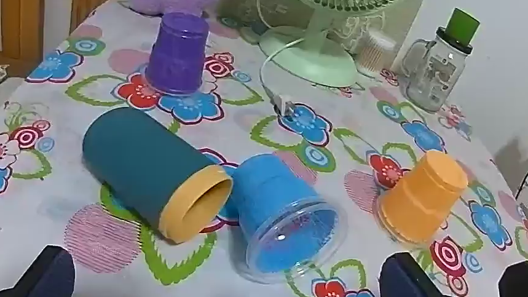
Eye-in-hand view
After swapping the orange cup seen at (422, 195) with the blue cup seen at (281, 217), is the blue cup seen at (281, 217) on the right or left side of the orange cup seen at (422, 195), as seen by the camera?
Right.
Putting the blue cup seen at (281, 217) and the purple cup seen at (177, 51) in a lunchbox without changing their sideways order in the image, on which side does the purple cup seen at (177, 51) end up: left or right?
Left.
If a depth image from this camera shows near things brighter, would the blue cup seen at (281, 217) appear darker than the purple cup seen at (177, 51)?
No.
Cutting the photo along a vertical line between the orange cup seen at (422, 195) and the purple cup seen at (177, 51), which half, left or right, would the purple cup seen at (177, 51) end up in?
Left.
